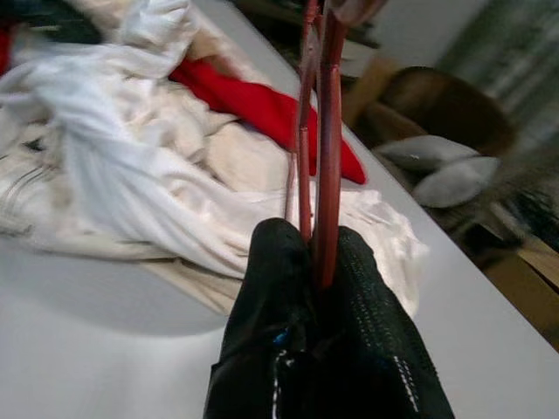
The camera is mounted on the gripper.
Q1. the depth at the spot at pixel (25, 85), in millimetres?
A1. approximately 305 mm

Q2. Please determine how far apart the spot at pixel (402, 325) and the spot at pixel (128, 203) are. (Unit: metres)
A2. approximately 0.270 m

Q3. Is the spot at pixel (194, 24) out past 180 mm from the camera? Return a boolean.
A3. true

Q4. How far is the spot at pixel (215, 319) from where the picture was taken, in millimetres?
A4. approximately 311 mm

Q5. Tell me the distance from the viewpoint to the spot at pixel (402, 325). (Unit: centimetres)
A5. approximately 6.2 cm

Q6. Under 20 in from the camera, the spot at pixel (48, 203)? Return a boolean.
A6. true

